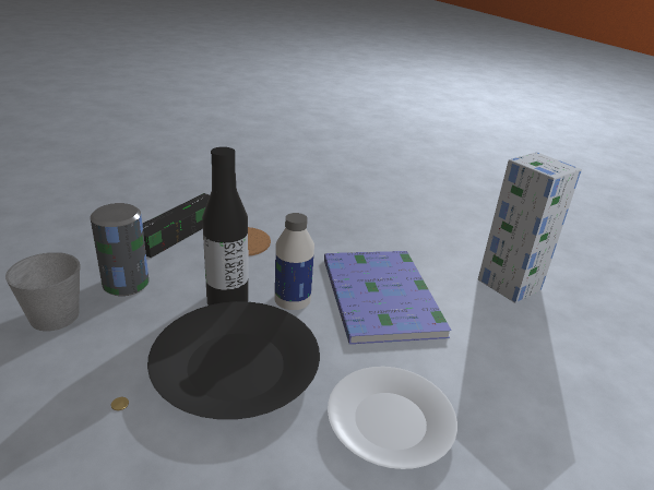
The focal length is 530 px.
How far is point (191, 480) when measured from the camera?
1.714 feet

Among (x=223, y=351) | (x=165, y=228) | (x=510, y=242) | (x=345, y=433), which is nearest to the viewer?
(x=345, y=433)

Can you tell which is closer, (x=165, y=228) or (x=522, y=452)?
(x=522, y=452)

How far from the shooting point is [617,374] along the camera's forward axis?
697 mm

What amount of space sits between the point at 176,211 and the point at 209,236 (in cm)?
25.3

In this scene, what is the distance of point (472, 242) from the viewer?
975mm

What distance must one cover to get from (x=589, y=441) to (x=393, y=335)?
25.7cm

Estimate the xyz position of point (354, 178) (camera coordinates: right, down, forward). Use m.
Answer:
(0.062, -0.151, 1.193)

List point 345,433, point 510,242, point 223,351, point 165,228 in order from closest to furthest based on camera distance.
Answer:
point 345,433, point 223,351, point 510,242, point 165,228

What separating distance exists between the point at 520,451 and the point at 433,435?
96 mm

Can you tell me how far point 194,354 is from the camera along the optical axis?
0.669 m

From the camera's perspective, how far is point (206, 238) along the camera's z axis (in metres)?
0.698

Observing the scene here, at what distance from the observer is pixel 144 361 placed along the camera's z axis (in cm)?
65.7

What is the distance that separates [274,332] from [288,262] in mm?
96

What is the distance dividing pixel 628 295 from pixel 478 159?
58.2 centimetres

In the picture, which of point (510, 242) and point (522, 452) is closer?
point (522, 452)

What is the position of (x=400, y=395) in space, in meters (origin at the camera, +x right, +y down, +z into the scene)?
(0.087, 0.180, 0.633)

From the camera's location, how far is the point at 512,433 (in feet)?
1.971

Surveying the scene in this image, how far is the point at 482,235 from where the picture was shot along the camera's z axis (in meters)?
1.003

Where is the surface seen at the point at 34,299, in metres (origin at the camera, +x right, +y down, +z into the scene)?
(-0.362, 0.068, 0.653)

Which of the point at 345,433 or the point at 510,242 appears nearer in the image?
the point at 345,433

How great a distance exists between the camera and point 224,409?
584 mm

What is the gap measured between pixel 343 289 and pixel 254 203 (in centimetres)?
34.2
